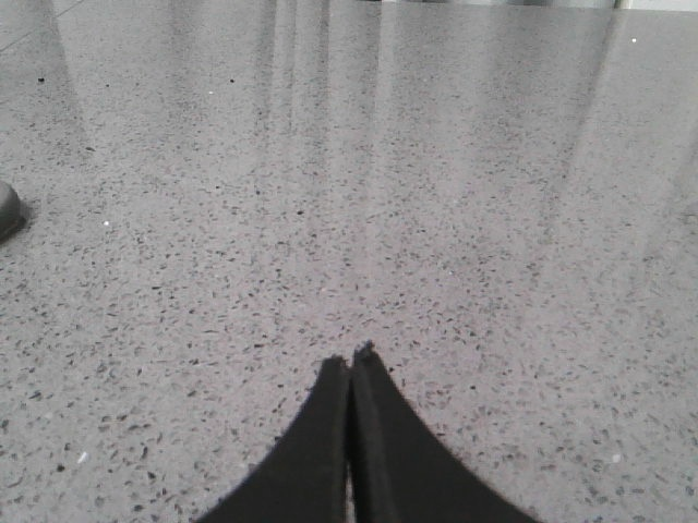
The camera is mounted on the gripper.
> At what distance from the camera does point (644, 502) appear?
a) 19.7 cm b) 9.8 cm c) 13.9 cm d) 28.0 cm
c)
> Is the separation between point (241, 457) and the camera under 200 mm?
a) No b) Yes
b)
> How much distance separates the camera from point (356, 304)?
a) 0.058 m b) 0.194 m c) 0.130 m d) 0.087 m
b)
